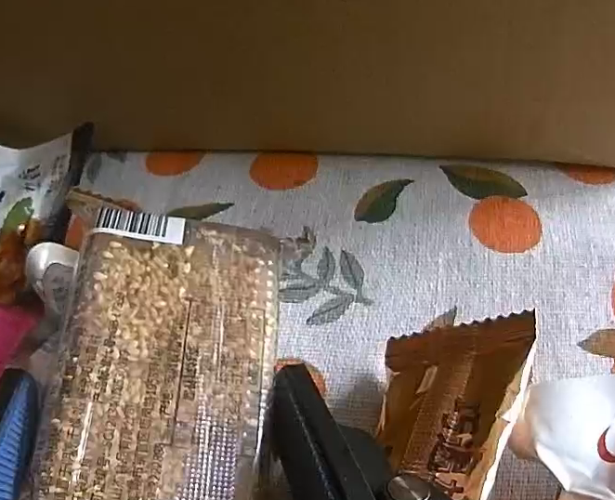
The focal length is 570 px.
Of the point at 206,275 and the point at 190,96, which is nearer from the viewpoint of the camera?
the point at 206,275

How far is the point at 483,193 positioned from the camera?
6.30 inches

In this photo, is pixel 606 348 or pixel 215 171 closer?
pixel 606 348

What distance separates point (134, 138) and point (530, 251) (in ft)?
0.426

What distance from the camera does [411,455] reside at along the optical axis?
102mm

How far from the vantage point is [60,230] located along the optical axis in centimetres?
15.1

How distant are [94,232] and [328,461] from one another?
0.069 m

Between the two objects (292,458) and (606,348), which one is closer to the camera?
(292,458)

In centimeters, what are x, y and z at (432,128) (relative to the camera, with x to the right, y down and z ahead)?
(3.7, -3.4, 15.9)

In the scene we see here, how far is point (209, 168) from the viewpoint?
0.180 meters

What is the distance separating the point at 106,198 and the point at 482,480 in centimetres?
13.8

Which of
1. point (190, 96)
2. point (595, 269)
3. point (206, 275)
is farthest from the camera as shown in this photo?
point (190, 96)

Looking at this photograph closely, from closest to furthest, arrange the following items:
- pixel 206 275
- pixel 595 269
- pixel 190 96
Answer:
pixel 206 275
pixel 595 269
pixel 190 96

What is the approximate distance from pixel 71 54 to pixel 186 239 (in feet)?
0.258

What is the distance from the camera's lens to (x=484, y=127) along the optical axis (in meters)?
0.156

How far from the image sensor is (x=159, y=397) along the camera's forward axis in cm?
10.0

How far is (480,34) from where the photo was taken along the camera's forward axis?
0.131m

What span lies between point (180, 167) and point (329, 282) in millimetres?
68

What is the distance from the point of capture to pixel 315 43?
0.142 m

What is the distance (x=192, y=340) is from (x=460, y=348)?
0.186 ft

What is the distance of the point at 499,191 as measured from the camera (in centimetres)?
16.0

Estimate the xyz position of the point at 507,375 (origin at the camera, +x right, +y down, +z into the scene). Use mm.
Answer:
(41, 24, 107)

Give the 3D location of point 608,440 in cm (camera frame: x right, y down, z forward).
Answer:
(6.9, 4.0, 10.9)
